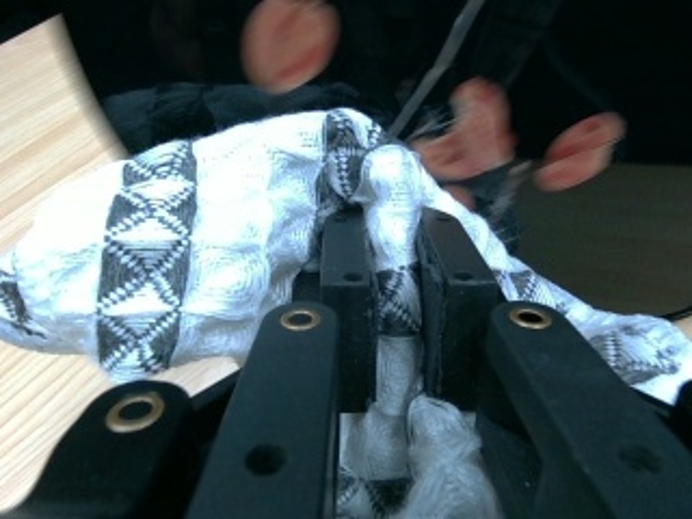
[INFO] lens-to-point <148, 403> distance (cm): 6.3
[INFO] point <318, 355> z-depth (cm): 6.5
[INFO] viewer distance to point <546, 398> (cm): 5.8
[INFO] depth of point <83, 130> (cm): 27.6
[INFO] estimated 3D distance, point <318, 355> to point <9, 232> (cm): 23.3
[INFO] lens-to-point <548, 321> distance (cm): 7.4
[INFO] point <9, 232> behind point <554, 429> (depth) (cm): 17.8
